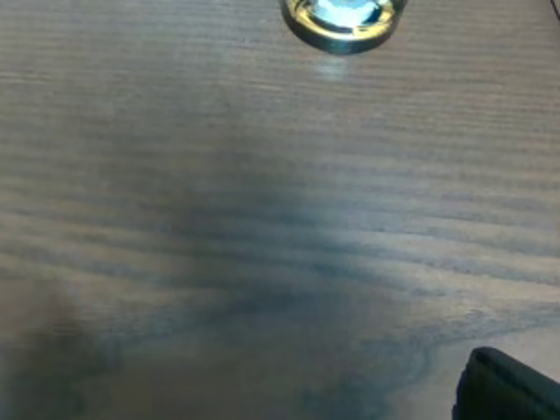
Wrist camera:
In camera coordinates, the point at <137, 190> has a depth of 19.8 cm.
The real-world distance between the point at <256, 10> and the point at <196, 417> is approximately 15.5 cm.
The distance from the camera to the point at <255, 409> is 17.4 cm.
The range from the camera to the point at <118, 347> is 17.6 cm.
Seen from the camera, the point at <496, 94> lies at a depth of 23.3 cm.
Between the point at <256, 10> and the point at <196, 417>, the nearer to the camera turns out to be the point at <196, 417>.
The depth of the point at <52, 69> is 21.4 cm.
